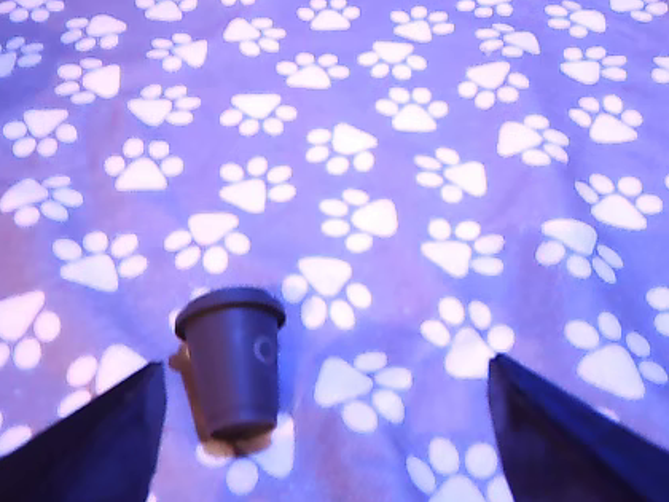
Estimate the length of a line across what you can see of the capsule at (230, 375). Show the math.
Physical size ≈ 4.6 cm
Endpoints: (230, 287), (230, 440)
Size in the image = 440 - 287 = 153 px
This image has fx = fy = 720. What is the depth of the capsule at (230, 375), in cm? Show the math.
Depth = focal length * physical size / size in the image = 720 * 4.6 / 153 = 21.6 cm
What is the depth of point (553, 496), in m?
0.099
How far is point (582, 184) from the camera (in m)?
0.301
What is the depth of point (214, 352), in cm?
21.8
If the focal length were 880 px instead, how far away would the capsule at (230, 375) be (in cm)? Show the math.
Depth = focal length * physical size / size in the image = 880 * 4.6 / 153 = 26.5 cm
